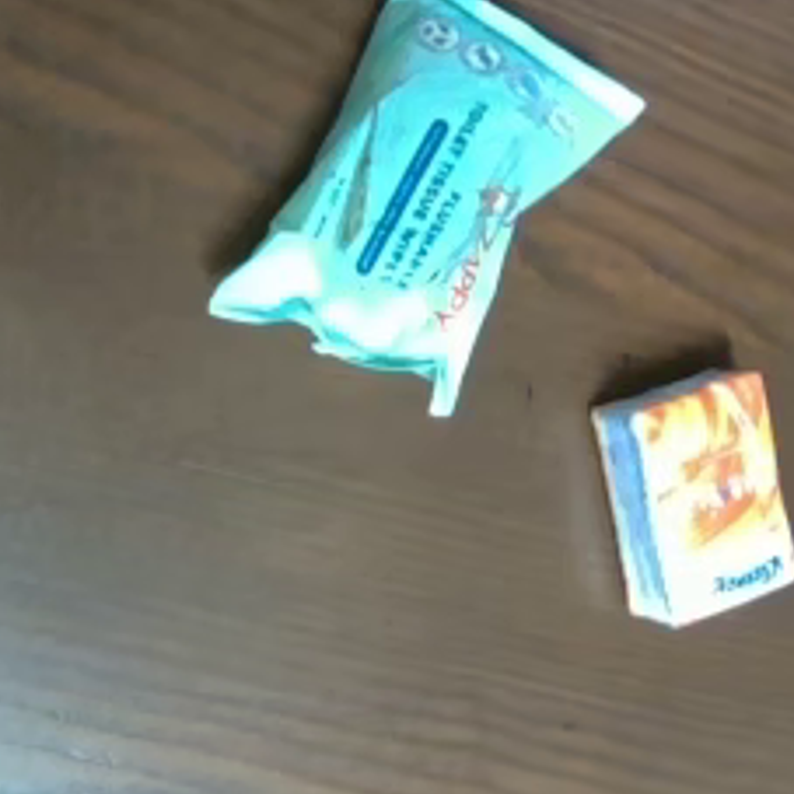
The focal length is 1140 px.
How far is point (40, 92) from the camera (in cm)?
32.5
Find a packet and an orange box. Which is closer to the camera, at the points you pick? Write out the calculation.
Packet: pixel (477, 120), depth ≈ 32.4 cm
Orange box: pixel (687, 442), depth ≈ 36.2 cm
Comparison: 32.4 < 36.2
Closer to the camera: packet
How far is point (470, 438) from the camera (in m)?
0.371
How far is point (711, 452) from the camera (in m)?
0.365
